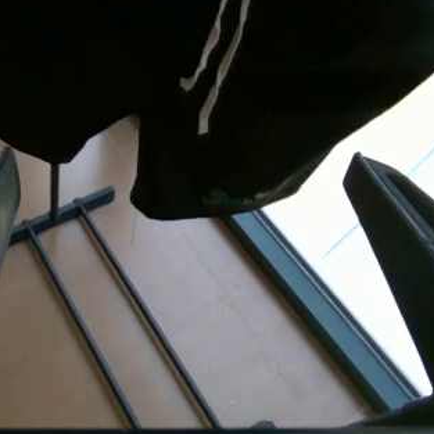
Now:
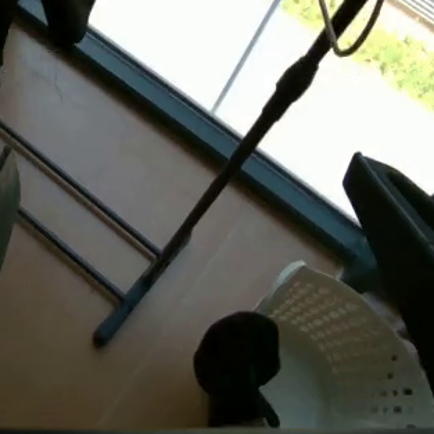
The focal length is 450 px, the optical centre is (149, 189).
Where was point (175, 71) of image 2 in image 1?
[297, 227]
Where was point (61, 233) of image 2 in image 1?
[124, 381]
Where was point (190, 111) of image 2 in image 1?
[304, 278]
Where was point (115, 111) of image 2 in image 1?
[221, 256]
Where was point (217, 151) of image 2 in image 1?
[324, 335]
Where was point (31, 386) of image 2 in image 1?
out of view
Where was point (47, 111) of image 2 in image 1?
[151, 239]
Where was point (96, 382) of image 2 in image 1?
out of view
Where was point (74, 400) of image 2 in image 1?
out of view
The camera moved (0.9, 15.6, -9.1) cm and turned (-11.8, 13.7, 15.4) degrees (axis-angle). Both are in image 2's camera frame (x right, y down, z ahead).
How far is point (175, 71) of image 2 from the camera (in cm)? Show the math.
Match in image 1: (297, 227)
Lens distortion: small
Corrected for the turn = (297, 227) rotated by (11.8, -13.7, -15.4) degrees = (179, 110)
Disparity in y = 110 - 71 = 39 px
Pixels from centre = 110 - 189 = -79 px
Depth = (focal length * move down - pixels from centre * move ahead) / disparity = (450 * 15.6 - (-79) * (-9.1)) / 39 = (7020 - 718.9) / 39 = 6301.1 / 39 = 161.6 cm
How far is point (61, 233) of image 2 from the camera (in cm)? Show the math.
Match in image 1: (124, 381)
Lens distortion: small
Corrected for the turn = (124, 381) rotated by (11.8, -13.7, -15.4) degrees = (58, 297)
Disparity in y = 297 - 233 = 64 px
Pixels from centre = 297 - 189 = 108 px
Depth = (focal length * move down - pixels from centre * move ahead) / disparity = (450 * 15.6 - 108 * (-9.1)) / 64 = (7020 - (-982.8)) / 64 = 8002.8 / 64 = 125.0 cm
